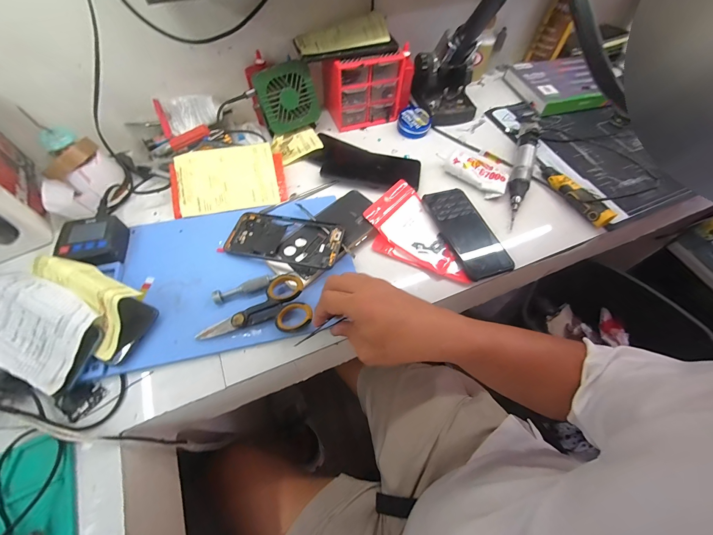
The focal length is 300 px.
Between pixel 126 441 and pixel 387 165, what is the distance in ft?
1.69

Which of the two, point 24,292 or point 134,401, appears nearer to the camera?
point 24,292

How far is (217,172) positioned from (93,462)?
1.297 feet

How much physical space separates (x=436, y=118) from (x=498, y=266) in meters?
0.34

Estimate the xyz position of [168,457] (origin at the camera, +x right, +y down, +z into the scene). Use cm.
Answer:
(-24.5, 24.8, 39.1)

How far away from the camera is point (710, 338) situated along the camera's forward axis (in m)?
0.70

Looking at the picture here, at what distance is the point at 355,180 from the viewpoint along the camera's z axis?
504 mm

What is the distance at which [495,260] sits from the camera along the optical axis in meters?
0.44

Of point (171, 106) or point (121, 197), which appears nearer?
point (121, 197)

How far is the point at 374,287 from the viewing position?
0.32 meters

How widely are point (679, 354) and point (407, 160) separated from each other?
2.810 ft

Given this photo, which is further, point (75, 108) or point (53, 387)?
point (75, 108)

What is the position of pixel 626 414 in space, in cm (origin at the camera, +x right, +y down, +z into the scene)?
(22.9, 12.4, 25.5)

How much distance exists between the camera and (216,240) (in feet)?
1.45

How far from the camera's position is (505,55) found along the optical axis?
756mm

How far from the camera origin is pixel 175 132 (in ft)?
1.75

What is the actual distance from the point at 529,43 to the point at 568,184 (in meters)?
0.45

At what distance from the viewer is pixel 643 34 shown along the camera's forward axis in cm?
62.7

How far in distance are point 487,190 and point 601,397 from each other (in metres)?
0.34

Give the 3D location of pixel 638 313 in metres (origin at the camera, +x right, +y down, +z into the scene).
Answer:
(0.737, 0.121, 0.785)

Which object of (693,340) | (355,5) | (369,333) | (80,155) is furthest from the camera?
(693,340)

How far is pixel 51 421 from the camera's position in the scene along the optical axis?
316 millimetres

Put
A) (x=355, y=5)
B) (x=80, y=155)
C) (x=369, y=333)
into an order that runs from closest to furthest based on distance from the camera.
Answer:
(x=369, y=333), (x=80, y=155), (x=355, y=5)
